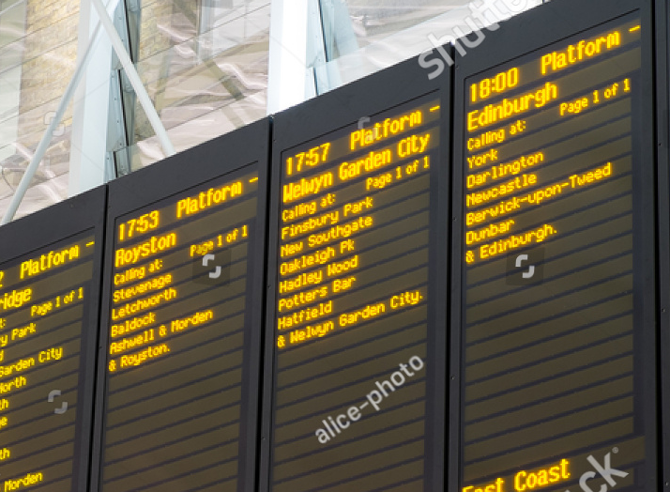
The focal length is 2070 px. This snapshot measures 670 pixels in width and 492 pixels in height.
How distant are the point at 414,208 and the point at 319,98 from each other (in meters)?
0.81

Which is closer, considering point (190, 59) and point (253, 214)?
point (253, 214)

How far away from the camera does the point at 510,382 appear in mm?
6967

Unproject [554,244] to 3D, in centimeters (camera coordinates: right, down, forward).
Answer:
(74, 0, 705)

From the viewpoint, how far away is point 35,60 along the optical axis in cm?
1094

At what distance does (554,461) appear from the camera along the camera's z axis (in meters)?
6.74

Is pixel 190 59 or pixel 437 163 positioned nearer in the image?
pixel 437 163

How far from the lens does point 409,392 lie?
23.6 feet

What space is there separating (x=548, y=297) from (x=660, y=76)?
0.83 m

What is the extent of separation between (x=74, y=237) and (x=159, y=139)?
1367 millimetres

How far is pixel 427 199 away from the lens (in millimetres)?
7475

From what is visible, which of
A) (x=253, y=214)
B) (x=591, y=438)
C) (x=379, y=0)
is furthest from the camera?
(x=379, y=0)

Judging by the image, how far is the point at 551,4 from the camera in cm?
750

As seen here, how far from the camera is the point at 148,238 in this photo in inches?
327

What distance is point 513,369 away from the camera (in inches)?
275

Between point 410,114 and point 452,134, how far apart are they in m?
0.23

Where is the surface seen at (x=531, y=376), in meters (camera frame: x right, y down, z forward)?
(0.65, 0.43, 6.92)

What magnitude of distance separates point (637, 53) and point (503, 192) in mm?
652

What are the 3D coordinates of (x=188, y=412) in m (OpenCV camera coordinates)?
(-0.56, 0.63, 7.81)

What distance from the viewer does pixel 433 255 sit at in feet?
24.1

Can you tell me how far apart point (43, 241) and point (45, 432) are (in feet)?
2.90

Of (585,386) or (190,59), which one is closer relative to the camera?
(585,386)

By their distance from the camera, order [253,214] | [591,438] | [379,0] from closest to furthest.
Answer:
[591,438]
[253,214]
[379,0]
